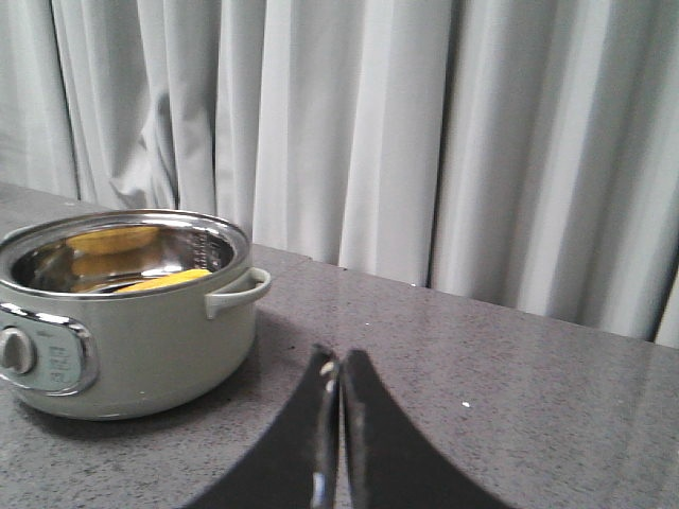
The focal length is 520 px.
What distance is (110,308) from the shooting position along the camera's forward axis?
414 millimetres

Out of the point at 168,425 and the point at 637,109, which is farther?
the point at 637,109

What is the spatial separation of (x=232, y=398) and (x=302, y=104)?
46.2 cm

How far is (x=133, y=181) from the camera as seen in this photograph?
1.02 meters

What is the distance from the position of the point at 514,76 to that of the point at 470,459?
463 mm

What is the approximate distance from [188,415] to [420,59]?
20.24 inches

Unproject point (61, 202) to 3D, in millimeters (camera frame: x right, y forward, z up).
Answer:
(-598, 1107, 88)

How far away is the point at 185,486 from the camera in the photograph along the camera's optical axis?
0.41 m

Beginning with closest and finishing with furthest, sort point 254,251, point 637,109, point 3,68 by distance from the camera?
point 637,109, point 254,251, point 3,68

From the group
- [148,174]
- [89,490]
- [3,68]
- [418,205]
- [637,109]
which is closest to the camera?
[89,490]

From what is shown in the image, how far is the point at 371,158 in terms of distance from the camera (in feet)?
2.50

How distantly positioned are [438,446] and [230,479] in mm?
441

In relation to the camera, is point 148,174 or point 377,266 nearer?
point 377,266

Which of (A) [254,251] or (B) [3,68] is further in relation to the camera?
(B) [3,68]

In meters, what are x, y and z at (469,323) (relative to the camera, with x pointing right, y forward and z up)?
(0.166, 0.685, -0.106)

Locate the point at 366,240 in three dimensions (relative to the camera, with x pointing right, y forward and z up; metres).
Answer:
(0.036, 0.811, 0.005)

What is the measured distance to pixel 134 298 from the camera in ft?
1.37

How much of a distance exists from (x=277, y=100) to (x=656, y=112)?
512 millimetres

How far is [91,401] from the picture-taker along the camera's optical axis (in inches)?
17.33

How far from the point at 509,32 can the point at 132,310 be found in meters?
0.54

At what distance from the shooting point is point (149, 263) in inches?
24.53

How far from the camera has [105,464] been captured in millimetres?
427

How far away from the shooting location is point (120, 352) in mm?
429
